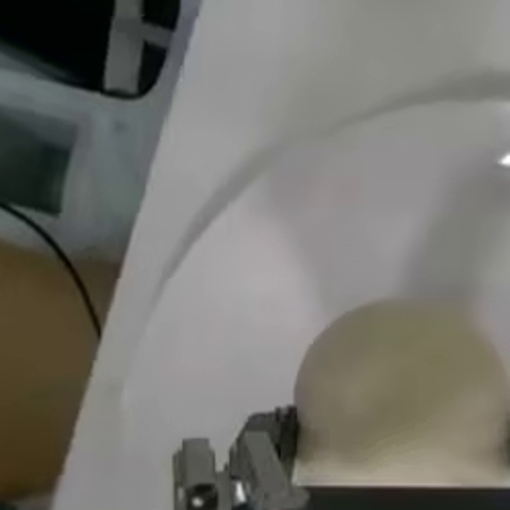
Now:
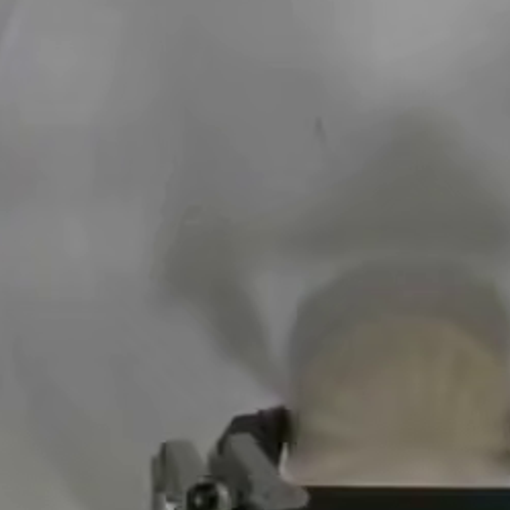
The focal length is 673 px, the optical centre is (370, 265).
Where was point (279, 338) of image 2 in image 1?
out of view
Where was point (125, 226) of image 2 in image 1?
[230, 413]
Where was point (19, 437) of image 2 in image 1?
out of view
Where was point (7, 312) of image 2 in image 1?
[123, 456]
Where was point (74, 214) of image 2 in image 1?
[195, 395]
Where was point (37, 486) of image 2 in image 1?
out of view
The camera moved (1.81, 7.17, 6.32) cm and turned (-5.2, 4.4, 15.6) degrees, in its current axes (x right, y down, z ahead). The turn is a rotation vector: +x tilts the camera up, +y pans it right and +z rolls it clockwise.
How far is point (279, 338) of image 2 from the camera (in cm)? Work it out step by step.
Same point in image 1: out of view, so can't triangulate
Depth ≈ 24.6 cm
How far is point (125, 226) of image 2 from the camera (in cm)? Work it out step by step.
Same point in image 1: (230, 413)
Lens distortion: small
With the camera's turn undone = (230, 413) rotated by (5.2, -4.4, -15.6) degrees = (216, 392)
Shift in y = 392 − 226 = 166 px
Pixels from centre = 392 − 265 = 127 px
Depth = (focal length × move down − pixels from centre × move ahead) ÷ shift = (673 × 7.17 − 127 × 6.32) ÷ 166 = (4825.41 − 802.64) ÷ 166 = 4022.77 ÷ 166 = 24.2 cm
